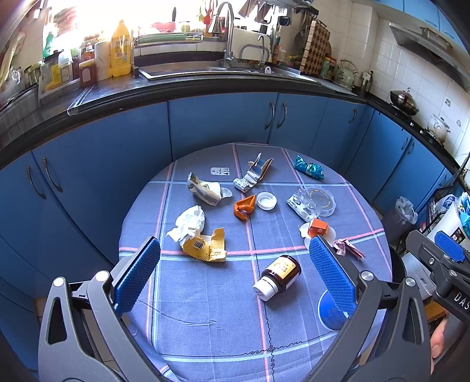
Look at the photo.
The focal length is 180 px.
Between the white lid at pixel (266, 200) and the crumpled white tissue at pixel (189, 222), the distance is 16.5 cm.
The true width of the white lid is 4.3 cm.
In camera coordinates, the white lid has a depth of 37.0 cm.
